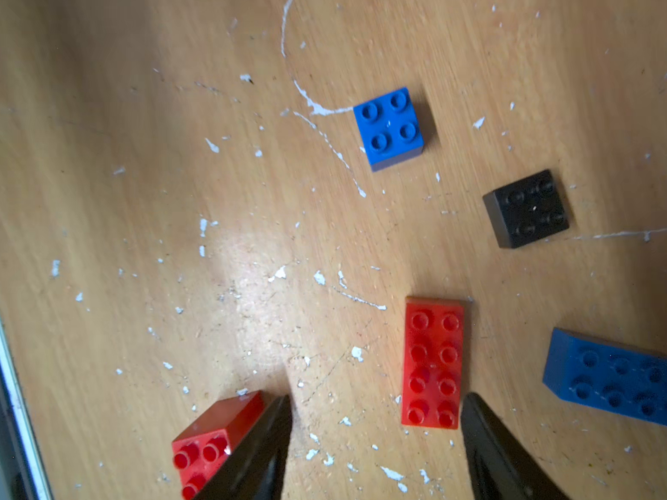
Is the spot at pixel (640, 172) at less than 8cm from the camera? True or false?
False.
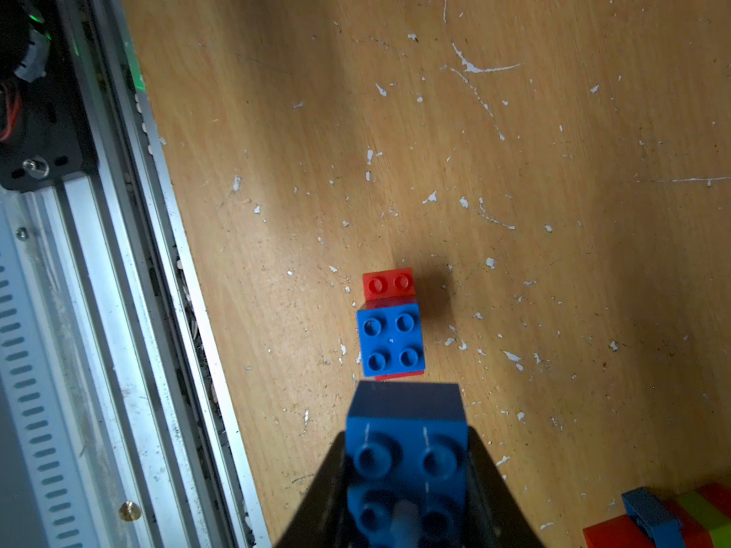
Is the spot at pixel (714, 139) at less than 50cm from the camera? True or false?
True.
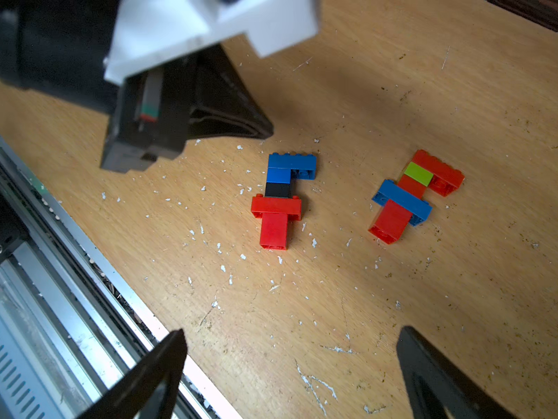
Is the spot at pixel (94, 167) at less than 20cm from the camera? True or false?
False.
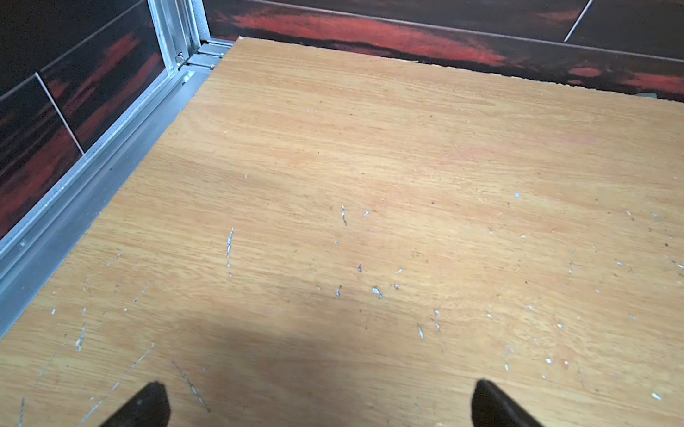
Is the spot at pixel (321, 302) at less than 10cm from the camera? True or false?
False.
